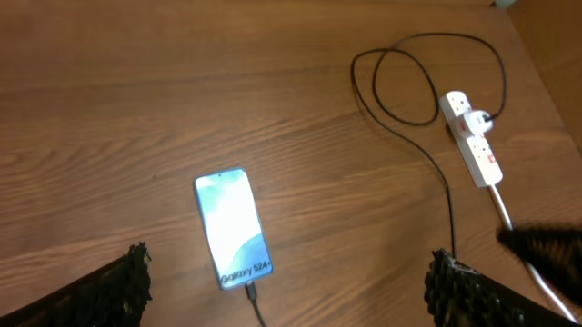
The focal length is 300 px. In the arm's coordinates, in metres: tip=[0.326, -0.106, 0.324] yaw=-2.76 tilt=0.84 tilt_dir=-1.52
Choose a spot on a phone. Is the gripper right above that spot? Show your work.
Phone: pixel (235, 237)
Going straight down, the gripper lands at: (205, 264)
Gap right in the picture ≈ 0.036 m
Gap up in the picture ≈ 0.036 m
Picture right, in the arm's axes = (cos(yaw), sin(yaw)) = (cos(-2.76), sin(-2.76)) = (-0.928, -0.372)
Picture up, in the arm's axes = (-sin(yaw), cos(yaw)) = (0.372, -0.928)
Move = gap right * picture right + gap up * picture up = 0.036 * (-0.928, -0.372) + 0.036 * (0.372, -0.928) = (-0.020, -0.047) m
New position = tip + move = (0.326, -0.106) + (-0.020, -0.047) = (0.306, -0.153) m
Distance to move = sqrt((-0.020)^2 + (-0.047)^2) = 0.051 m
Lined up (within 0.02 m)? 0.051 >= 0.02, so no
